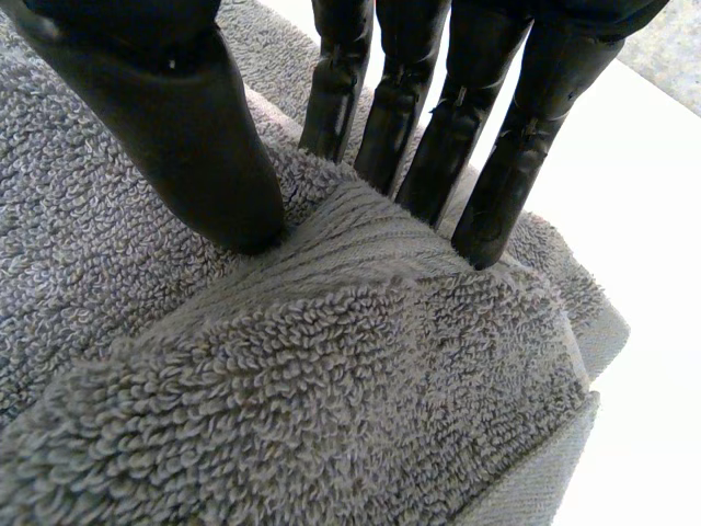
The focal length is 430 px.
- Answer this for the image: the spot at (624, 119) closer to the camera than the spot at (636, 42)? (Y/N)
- Y
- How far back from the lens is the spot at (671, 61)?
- It's roughly 44.5 centimetres from the lens.
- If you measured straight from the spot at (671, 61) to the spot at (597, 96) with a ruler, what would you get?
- Estimated: 12.0 centimetres.
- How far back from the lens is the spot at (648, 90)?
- Depth: 43.6 centimetres.
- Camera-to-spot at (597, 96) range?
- The camera is 40.6 centimetres from the spot at (597, 96).
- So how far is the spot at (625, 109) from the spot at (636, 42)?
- Looks like 11.3 centimetres.
